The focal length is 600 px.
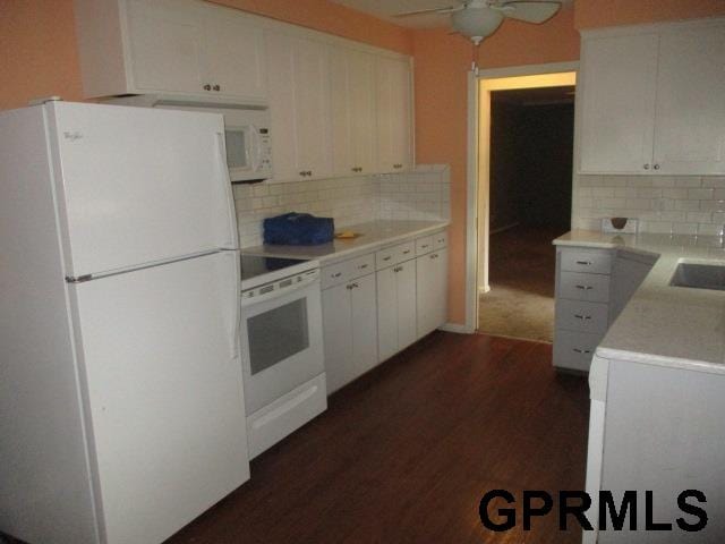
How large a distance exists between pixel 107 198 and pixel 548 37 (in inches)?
145

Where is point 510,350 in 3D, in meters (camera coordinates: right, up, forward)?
(1.19, -0.63, 4.77)

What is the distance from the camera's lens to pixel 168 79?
9.52ft

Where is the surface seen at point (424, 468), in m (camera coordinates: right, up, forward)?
(0.32, -1.01, 3.04)

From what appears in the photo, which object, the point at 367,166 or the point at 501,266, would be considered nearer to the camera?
the point at 367,166

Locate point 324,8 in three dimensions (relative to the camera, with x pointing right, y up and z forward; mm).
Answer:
(-257, 1787, 4039)

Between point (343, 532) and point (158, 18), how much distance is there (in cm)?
251

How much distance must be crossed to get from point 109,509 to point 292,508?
844 mm

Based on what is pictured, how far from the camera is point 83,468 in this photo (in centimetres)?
218

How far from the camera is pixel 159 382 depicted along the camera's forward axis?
7.72 ft

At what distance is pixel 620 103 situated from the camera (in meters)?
3.96

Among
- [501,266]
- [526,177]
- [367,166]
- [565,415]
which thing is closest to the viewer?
[565,415]

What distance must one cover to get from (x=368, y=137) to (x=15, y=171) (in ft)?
9.49

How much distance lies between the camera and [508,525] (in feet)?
8.47

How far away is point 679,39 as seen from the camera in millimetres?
3725

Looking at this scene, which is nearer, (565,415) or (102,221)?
(102,221)

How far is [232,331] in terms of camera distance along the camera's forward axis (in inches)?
104

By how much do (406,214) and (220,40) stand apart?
256cm

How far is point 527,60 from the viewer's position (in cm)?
464

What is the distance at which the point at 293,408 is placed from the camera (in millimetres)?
3340

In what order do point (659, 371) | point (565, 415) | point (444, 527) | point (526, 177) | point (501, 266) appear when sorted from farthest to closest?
point (526, 177)
point (501, 266)
point (565, 415)
point (444, 527)
point (659, 371)

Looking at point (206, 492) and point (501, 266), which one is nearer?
point (206, 492)

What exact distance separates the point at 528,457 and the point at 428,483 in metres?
0.59
